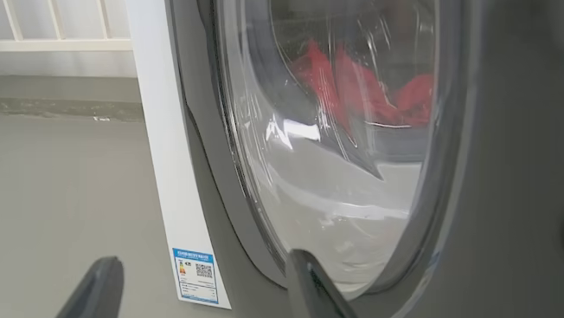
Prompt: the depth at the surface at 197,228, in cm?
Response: 57.4 centimetres

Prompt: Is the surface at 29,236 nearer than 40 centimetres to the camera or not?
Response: no

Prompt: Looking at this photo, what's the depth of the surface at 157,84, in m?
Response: 0.474 metres

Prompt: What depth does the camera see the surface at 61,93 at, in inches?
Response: 49.9 inches

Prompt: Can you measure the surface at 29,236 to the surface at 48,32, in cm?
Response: 70.2 centimetres

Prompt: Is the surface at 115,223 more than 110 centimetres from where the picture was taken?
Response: no

